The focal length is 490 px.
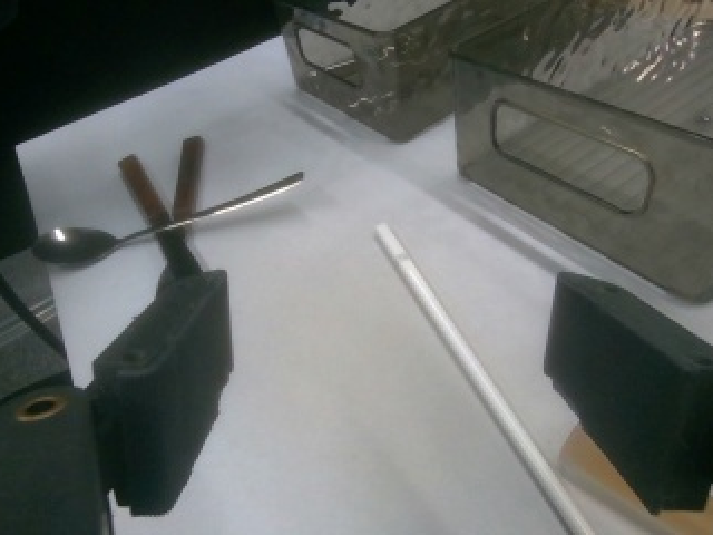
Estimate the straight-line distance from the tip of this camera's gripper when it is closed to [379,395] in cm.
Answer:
10.5

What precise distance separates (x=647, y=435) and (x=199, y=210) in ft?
0.978

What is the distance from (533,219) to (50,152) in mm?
410

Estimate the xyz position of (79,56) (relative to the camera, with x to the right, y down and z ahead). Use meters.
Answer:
(-0.604, -0.458, 1.032)

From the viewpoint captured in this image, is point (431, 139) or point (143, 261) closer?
point (143, 261)

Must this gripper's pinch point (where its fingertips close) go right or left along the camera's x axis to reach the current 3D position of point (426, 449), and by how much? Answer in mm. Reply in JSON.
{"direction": "right", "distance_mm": 21}

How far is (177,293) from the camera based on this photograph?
0.088m

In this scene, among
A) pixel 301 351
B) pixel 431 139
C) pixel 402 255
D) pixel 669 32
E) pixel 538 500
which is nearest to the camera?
pixel 538 500

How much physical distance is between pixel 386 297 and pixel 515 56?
6.31 inches

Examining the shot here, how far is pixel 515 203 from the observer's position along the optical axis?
0.883ft

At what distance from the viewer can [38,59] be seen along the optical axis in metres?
1.012

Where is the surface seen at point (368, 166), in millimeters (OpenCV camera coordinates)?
(8, -68, 325)

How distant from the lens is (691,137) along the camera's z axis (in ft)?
0.553

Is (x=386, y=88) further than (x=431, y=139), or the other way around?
(x=431, y=139)

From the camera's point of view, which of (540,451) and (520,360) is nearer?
(540,451)

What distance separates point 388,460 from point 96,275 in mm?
217

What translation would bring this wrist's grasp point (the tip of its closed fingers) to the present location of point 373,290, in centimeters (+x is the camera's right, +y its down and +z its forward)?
(0.2, 0.5, 13.6)

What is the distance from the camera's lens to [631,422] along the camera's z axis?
7.8 cm

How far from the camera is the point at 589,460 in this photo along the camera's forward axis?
0.538ft

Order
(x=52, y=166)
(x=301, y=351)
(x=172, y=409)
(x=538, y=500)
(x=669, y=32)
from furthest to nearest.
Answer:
(x=52, y=166) → (x=669, y=32) → (x=301, y=351) → (x=538, y=500) → (x=172, y=409)

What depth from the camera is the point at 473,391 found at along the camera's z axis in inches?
7.91

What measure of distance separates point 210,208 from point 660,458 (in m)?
0.299

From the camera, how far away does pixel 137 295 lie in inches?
10.90

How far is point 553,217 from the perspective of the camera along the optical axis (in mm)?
249

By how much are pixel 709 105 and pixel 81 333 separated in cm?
39.7

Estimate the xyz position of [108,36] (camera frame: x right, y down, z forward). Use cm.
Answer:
(-53.6, -49.8, 102.6)

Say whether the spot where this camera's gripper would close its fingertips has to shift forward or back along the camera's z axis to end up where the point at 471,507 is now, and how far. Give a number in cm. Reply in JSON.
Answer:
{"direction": "forward", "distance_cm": 5.8}
